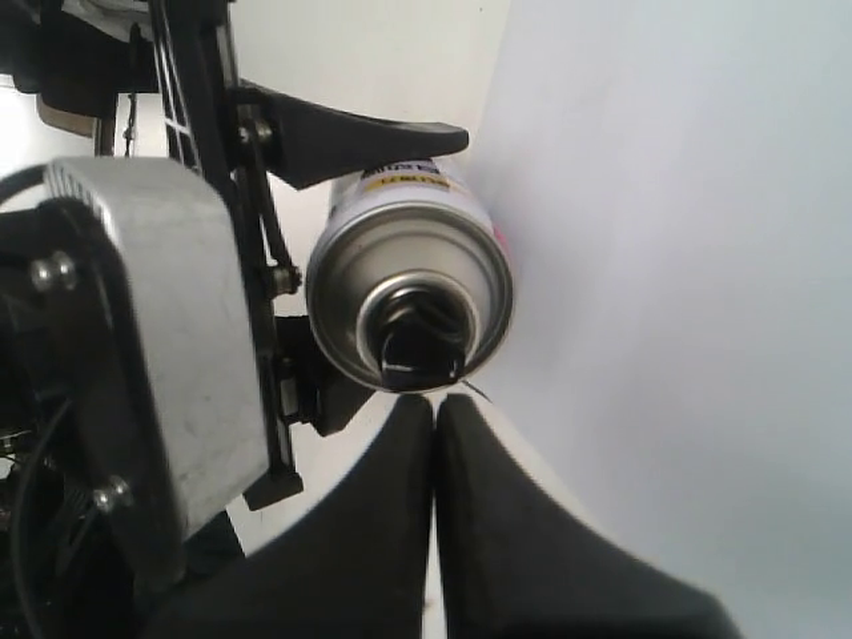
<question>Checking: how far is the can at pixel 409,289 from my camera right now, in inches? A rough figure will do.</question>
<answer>6 inches.</answer>
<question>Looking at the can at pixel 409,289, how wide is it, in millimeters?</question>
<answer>51 millimeters.</answer>
